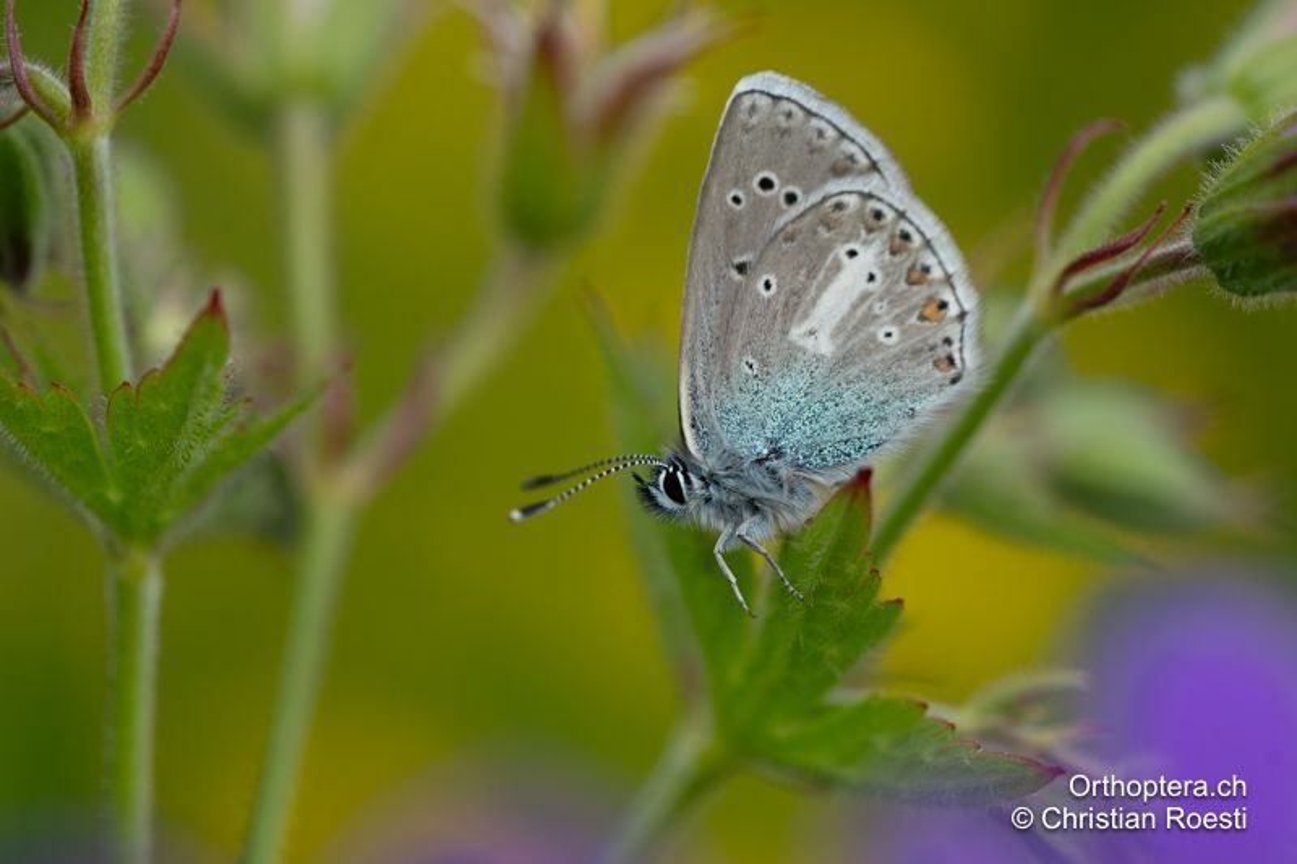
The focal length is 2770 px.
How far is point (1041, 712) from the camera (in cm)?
11.1
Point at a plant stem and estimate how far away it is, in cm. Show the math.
Pixel: (321, 490)
Edges: (276, 859), (289, 4)
Size in pixels = sqrt((289 - 276)**2 + (859 - 4)**2) = 855 px
Actual size ~ 3.9 cm
Distance from the camera = focal length * actual size / size in pixels = 2770 * 3.9 / 855 = 12.6 cm
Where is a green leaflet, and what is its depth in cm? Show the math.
Pixel: (795, 645)
Edges: (600, 315), (945, 801)
Size in pixels = sqrt((945 - 600)**2 + (801 - 315)**2) = 596 px
Actual size ~ 2.3 cm
Distance from the camera = focal length * actual size / size in pixels = 2770 * 2.3 / 596 = 10.7 cm
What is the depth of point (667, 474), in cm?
11.6
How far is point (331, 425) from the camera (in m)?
0.127
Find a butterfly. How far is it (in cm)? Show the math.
Pixel: (796, 325)
Edges: (743, 607), (855, 120)
Size in pixels = sqrt((855 - 743)**2 + (607 - 120)**2) = 500 px
Actual size ~ 2.1 cm
Distance from the camera = focal length * actual size / size in pixels = 2770 * 2.1 / 500 = 11.6 cm
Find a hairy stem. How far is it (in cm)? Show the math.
Pixel: (1038, 297)
Edges: (873, 550), (1210, 99)
Size in pixels = sqrt((1210 - 873)**2 + (550 - 99)**2) = 563 px
Actual size ~ 2.2 cm
Distance from the camera = focal length * actual size / size in pixels = 2770 * 2.2 / 563 = 10.8 cm
